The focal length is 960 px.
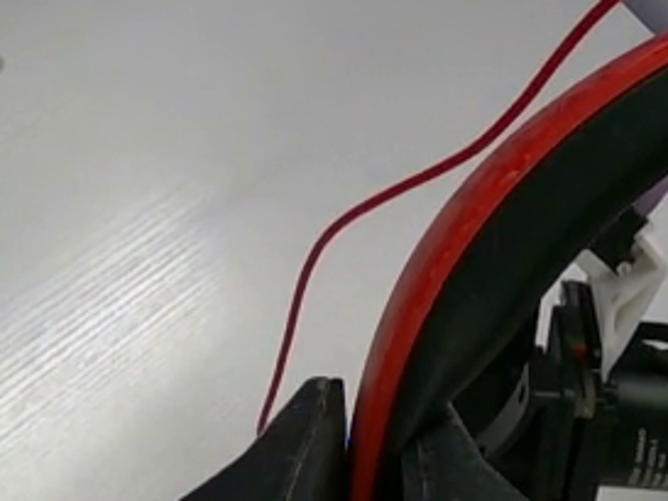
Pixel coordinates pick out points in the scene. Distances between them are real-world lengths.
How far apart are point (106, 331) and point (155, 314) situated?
2.9 centimetres

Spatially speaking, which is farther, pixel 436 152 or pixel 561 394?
pixel 436 152

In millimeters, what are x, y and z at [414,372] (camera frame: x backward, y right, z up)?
(-118, 10, -15)

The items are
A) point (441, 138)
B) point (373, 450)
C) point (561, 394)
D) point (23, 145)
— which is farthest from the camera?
point (441, 138)

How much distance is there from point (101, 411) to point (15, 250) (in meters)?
0.103

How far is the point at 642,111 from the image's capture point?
0.116 meters

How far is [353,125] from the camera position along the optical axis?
2.152 ft

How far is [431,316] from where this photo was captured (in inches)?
4.62

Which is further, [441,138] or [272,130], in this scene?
[441,138]

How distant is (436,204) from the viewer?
64.9 cm

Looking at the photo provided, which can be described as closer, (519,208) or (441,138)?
(519,208)

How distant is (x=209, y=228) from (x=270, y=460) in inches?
19.20

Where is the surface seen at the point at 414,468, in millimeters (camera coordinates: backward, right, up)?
(-104, 9, -24)

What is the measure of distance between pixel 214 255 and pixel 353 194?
10.6 centimetres

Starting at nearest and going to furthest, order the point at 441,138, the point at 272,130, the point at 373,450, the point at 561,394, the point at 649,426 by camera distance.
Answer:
1. the point at 373,450
2. the point at 561,394
3. the point at 649,426
4. the point at 272,130
5. the point at 441,138

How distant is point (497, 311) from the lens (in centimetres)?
12.0

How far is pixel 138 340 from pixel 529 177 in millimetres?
450

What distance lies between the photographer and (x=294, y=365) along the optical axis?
0.565m

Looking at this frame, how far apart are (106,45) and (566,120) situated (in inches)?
21.46

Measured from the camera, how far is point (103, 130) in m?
0.594

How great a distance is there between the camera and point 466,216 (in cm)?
11.7

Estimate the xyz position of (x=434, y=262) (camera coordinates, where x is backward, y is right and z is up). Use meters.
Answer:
(-0.117, 0.012, -0.002)

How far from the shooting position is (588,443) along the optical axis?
0.343 meters
